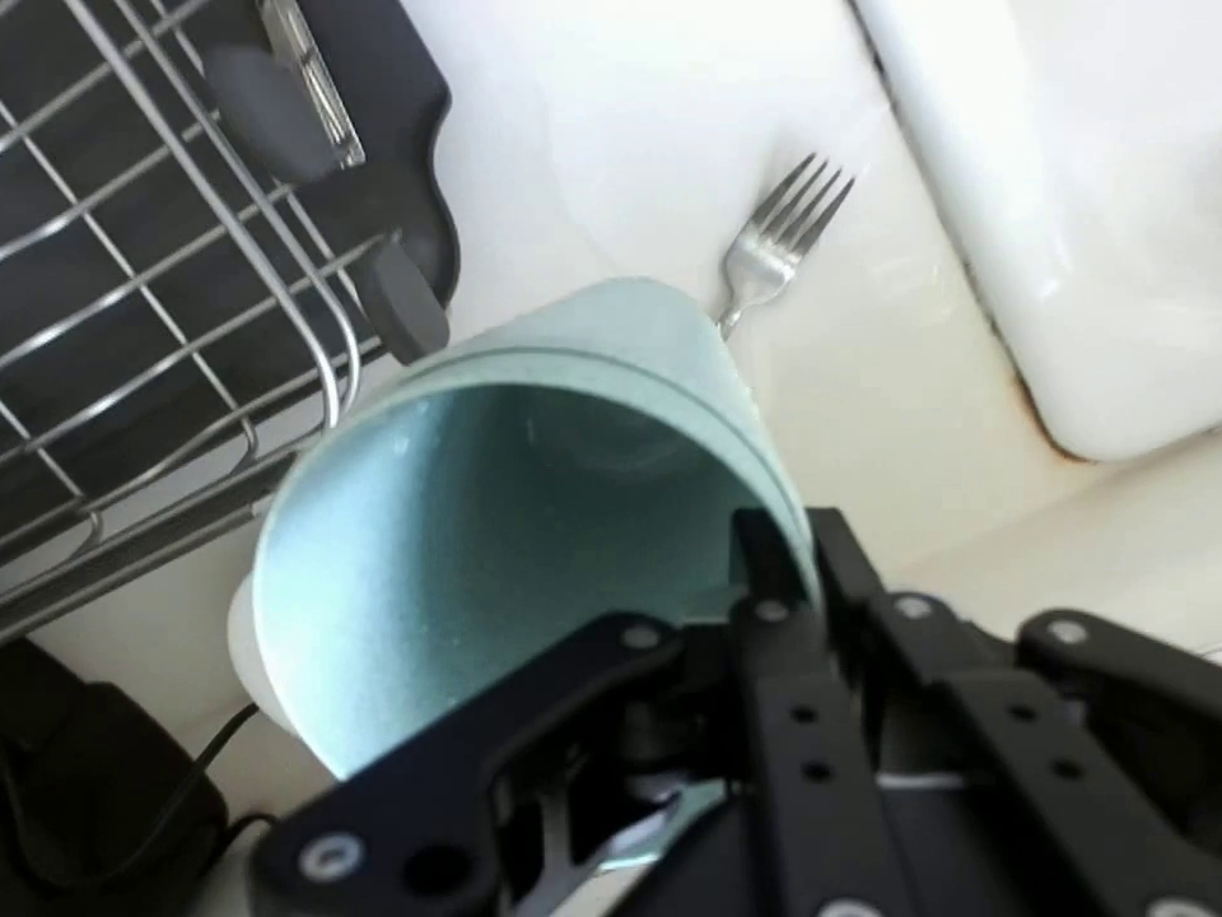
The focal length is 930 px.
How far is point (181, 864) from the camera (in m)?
0.52
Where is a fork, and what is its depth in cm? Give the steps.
Pixel: (766, 263)
Opposite edges: (743, 224), (801, 262)
Size in pixels = sqrt((801 - 743)^2 + (262 - 224)^2) = 69 px
True size: about 2.8 cm
Distance = focal length * true size / size in pixels = 930 * 2.8 / 69 = 37.7 cm
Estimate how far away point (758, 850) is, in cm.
8.3
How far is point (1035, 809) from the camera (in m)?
0.08
